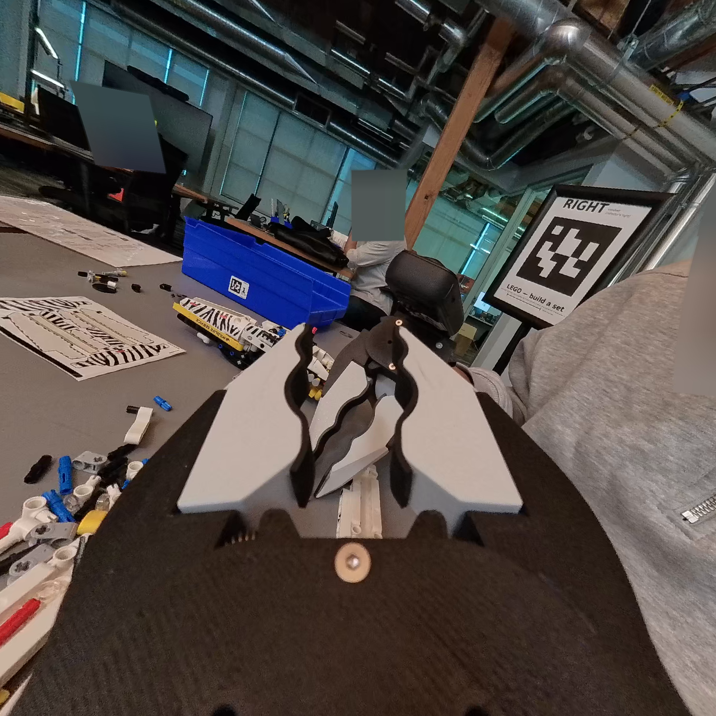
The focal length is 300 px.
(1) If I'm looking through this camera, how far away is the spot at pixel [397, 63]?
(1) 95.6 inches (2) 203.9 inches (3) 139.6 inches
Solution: 3
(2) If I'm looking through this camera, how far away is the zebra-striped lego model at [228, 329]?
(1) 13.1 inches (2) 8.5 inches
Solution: 1
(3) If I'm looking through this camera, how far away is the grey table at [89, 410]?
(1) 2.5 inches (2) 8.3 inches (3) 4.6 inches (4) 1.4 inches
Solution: 2
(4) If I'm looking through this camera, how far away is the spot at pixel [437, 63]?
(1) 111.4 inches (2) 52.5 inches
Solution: 1
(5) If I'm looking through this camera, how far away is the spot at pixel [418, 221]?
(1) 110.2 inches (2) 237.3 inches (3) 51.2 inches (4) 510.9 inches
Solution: 1
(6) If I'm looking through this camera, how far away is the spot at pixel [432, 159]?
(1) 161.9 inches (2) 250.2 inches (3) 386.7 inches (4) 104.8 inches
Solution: 4
